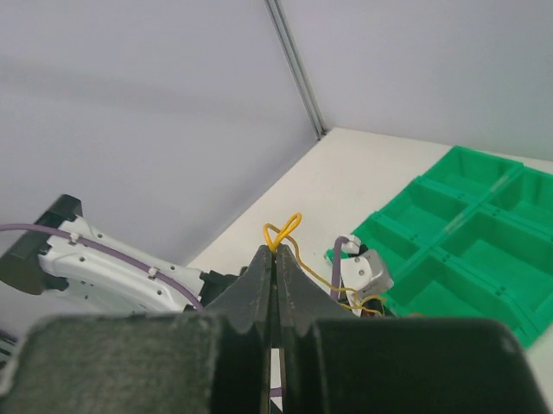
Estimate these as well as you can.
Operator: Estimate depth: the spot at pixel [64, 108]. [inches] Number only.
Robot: 27.1
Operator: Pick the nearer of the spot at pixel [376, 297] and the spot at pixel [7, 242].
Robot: spot at pixel [376, 297]
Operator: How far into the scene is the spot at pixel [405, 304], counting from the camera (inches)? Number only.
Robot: 22.9
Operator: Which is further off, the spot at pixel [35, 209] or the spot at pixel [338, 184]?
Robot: spot at pixel [338, 184]
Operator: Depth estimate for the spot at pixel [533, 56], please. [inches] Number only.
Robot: 22.7
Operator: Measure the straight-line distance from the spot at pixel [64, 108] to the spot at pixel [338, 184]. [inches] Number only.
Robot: 25.5
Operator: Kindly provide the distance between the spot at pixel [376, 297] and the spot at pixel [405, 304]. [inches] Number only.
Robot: 9.9
